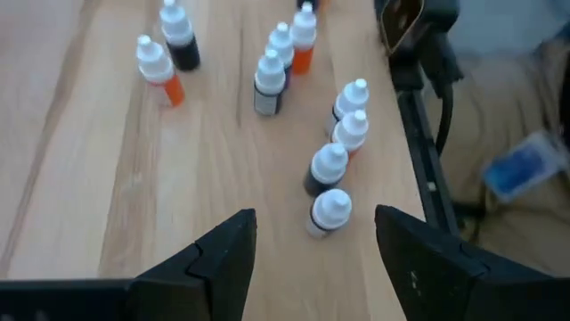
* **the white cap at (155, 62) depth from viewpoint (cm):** 17
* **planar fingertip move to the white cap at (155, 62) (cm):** 9 left / 5 up
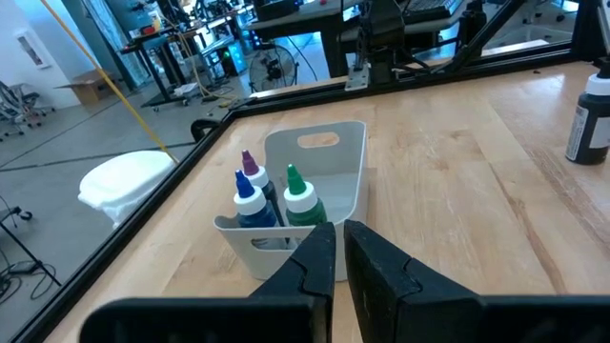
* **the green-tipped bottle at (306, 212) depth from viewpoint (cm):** 27
